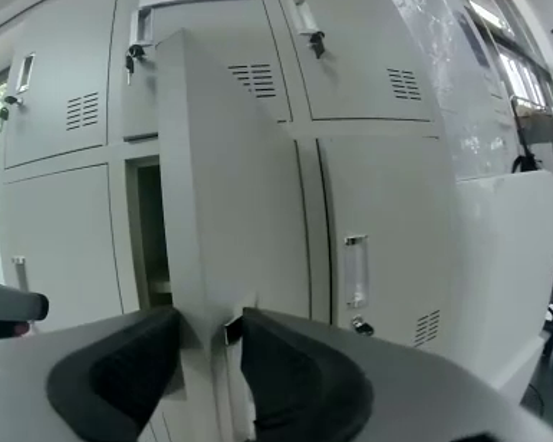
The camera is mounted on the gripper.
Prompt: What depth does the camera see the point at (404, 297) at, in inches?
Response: About 14.1 in

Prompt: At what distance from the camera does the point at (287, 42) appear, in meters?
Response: About 0.308 m

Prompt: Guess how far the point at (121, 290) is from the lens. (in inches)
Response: About 10.6 in

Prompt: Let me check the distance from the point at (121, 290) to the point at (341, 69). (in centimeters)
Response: About 51.3 cm

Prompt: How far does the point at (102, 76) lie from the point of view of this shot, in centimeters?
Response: About 24.2 cm

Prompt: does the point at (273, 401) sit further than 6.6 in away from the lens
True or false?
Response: False

